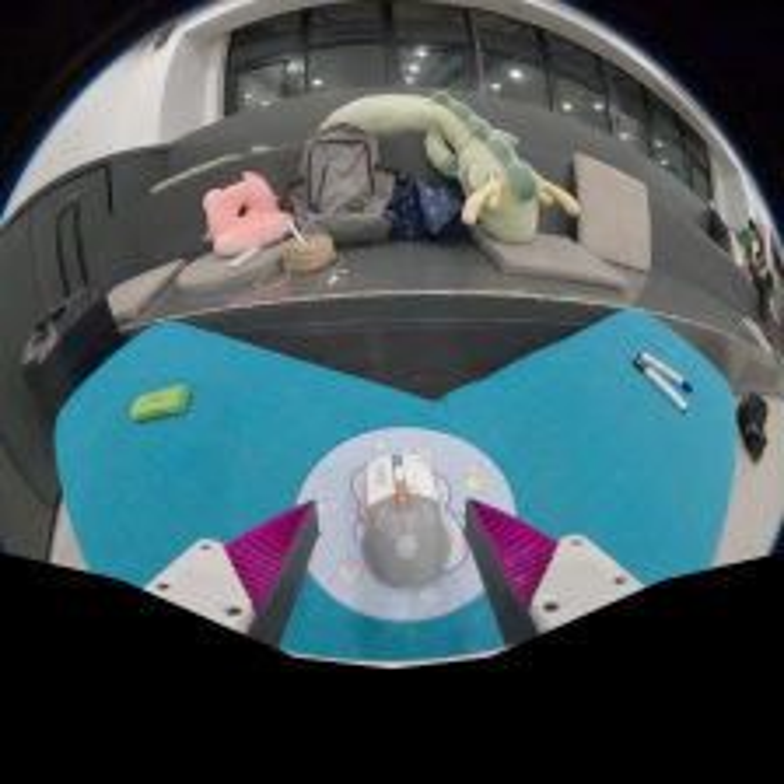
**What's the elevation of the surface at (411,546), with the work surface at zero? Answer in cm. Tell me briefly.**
Relative to the work surface, the height of the surface at (411,546) is 3.9 centimetres.

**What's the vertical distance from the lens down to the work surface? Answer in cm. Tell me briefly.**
The camera is 25.8 centimetres above the work surface.

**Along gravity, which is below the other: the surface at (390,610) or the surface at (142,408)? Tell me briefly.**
Of the surface at (390,610) and the surface at (142,408), the surface at (390,610) is lower.

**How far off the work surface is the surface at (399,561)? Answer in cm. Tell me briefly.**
Relative to the work surface, the height of the surface at (399,561) is 3.4 centimetres.

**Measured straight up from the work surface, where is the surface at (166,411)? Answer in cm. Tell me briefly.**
The surface at (166,411) is 1.5 centimetres above the work surface.

